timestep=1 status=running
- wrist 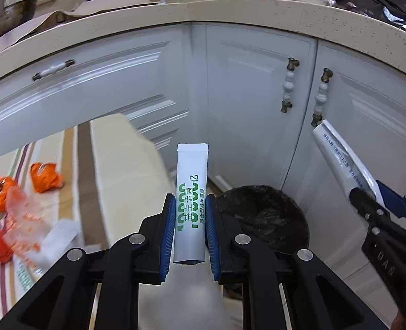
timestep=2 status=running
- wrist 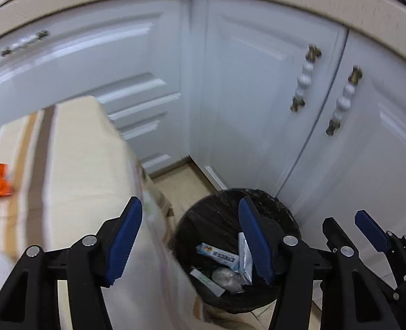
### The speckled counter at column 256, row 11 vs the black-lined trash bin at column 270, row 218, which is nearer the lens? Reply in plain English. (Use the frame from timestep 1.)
Between the speckled counter at column 256, row 11 and the black-lined trash bin at column 270, row 218, the lens is nearest to the speckled counter.

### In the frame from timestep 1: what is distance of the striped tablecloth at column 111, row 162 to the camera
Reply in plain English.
From where the picture was taken, the striped tablecloth at column 111, row 162 is about 0.278 m away.

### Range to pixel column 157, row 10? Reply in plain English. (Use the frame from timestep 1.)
Looking through the camera, pixel column 157, row 10 is about 0.420 m away.

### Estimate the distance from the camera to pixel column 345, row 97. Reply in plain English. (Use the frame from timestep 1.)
Looking through the camera, pixel column 345, row 97 is about 0.291 m away.

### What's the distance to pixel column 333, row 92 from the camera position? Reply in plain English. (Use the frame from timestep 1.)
The range from the camera to pixel column 333, row 92 is 0.306 m.

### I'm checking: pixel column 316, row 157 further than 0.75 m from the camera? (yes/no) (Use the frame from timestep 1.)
No.

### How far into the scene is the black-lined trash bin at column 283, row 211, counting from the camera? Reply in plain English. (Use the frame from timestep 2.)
Seen from the camera, the black-lined trash bin at column 283, row 211 lies at a depth of 0.435 m.

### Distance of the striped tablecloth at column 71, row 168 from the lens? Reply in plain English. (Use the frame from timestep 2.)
The depth at the striped tablecloth at column 71, row 168 is 0.192 m.

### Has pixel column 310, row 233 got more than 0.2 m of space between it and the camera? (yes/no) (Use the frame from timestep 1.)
Yes.

